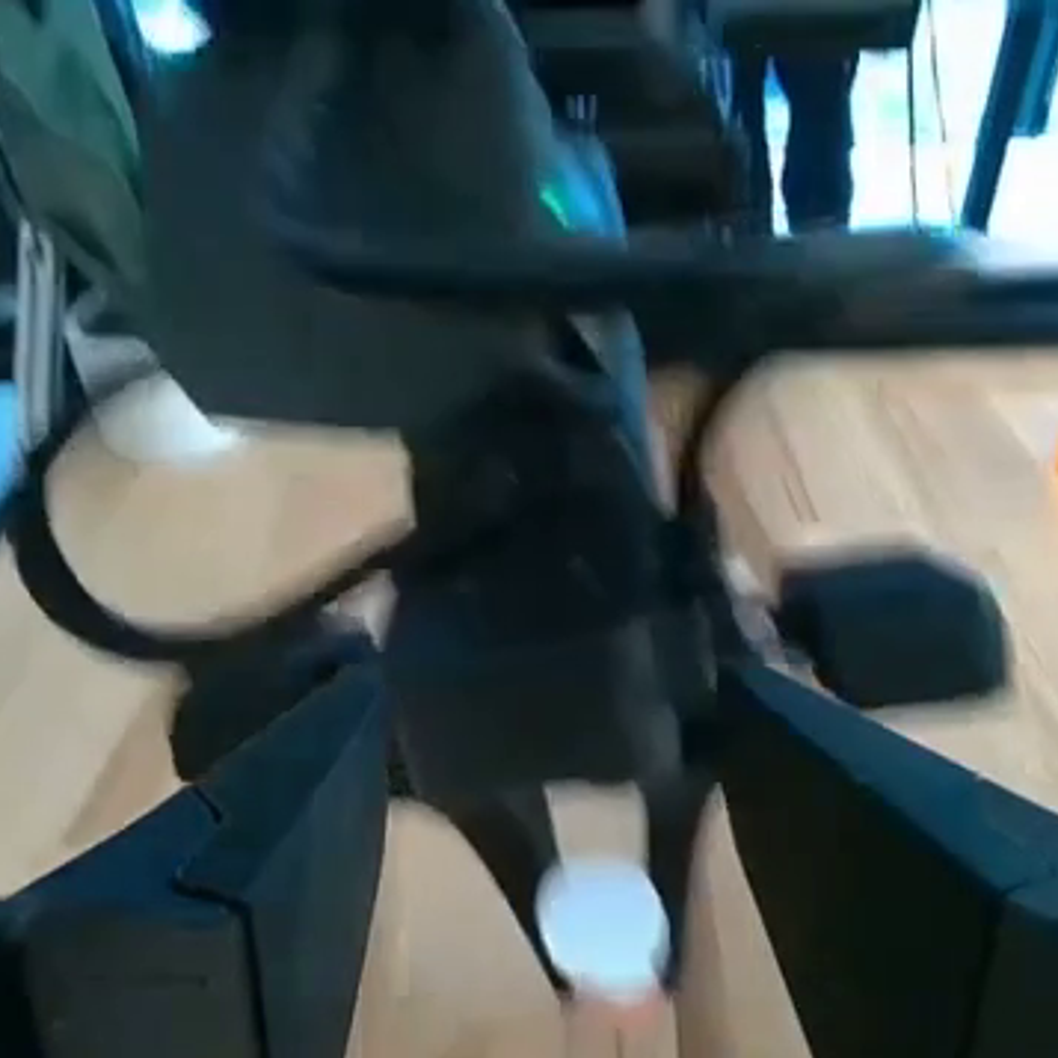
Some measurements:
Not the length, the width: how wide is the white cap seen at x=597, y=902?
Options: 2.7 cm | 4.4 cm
2.7 cm
